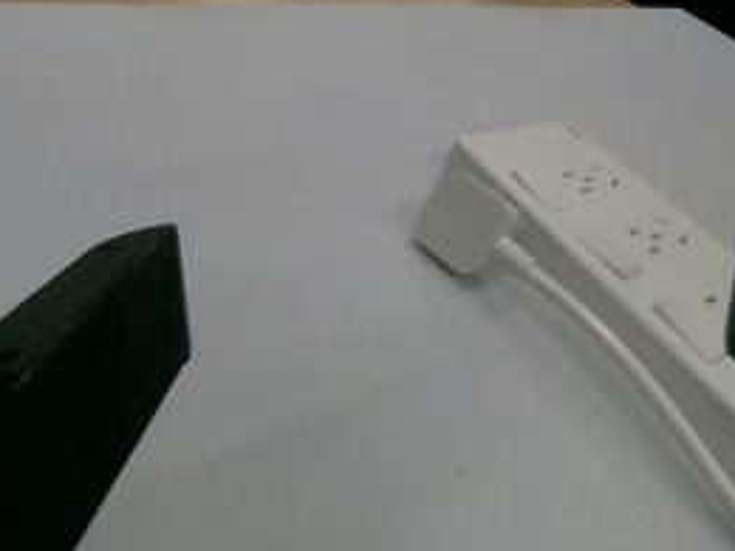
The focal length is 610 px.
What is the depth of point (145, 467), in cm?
16.8
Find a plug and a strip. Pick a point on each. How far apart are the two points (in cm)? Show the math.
Plug: pixel (467, 218), depth ≈ 25.3 cm
Strip: pixel (643, 255), depth ≈ 26.5 cm
Difference across the image ≈ 8.0 cm
Depth difference = 26.5 − 25.3 = 1.2 cm
Total distance = √(difference across the image² + depth difference²) = √(8.0² + 1.2²) = 8.1 cm
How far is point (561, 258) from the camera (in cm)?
25.9
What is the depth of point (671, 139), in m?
0.419
